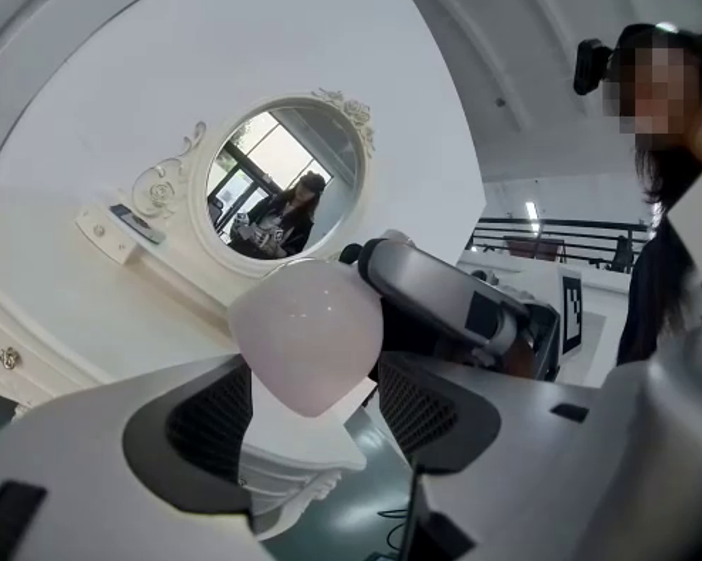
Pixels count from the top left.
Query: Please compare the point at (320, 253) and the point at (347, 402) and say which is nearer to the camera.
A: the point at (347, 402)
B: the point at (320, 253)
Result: B
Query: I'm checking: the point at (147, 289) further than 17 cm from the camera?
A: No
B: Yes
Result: B
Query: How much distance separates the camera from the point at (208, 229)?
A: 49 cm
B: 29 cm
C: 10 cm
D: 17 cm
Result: A
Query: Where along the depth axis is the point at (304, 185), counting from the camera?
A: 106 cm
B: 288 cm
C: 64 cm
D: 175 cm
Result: C
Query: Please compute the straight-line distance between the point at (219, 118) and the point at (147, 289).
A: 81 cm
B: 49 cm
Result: B
